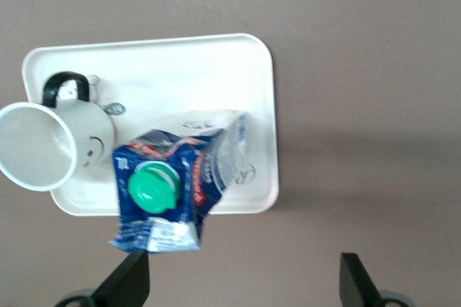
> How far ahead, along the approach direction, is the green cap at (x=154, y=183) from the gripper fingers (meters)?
About 0.05 meters
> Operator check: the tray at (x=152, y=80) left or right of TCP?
Left
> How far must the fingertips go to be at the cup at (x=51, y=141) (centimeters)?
About 36 centimeters
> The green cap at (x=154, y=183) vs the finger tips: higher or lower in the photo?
Higher
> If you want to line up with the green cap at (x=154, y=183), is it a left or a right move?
Left
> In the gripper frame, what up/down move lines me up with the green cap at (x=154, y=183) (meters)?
Up: 0.03 meters
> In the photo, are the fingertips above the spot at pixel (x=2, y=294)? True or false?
True
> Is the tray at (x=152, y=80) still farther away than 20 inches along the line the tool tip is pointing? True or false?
False
